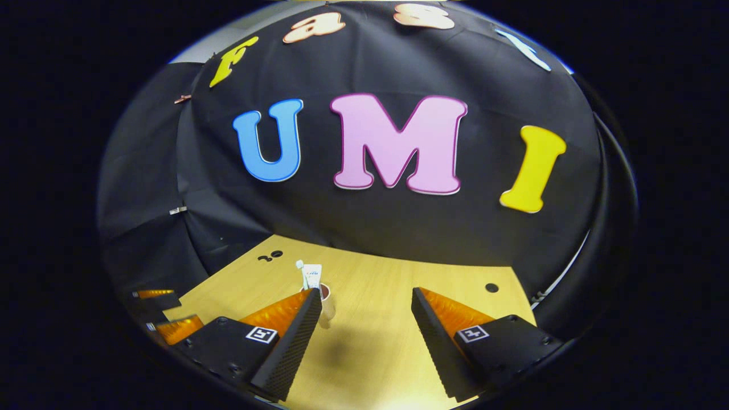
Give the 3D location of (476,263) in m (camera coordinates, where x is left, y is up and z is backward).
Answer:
(-0.421, -0.228, -0.569)

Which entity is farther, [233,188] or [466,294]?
[233,188]

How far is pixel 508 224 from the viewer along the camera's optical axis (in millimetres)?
453

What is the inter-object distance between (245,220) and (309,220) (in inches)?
14.76

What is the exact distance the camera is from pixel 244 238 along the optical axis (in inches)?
30.37

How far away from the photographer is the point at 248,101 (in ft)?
1.462

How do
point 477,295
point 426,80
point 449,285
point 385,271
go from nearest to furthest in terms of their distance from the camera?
1. point 426,80
2. point 477,295
3. point 449,285
4. point 385,271

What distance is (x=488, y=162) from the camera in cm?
39.1

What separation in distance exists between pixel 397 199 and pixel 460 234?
0.247m

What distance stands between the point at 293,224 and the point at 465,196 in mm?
637

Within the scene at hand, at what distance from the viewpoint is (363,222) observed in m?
0.604

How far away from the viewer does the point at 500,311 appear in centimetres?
36.7

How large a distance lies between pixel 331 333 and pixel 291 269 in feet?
1.110

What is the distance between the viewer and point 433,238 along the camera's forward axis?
0.564 metres

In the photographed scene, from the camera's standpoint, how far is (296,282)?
561mm

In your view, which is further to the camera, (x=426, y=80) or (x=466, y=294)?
(x=466, y=294)

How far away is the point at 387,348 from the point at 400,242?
0.391 meters

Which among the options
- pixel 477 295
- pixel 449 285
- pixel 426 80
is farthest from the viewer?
pixel 449 285

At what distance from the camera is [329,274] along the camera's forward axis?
24.06 inches

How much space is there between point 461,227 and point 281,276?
0.649 meters

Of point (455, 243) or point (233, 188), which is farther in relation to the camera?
point (233, 188)

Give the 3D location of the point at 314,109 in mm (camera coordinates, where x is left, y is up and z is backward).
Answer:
(141, 320, -431)

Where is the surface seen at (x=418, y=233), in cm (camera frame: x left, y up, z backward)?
(-17.2, -8.5, -56.8)
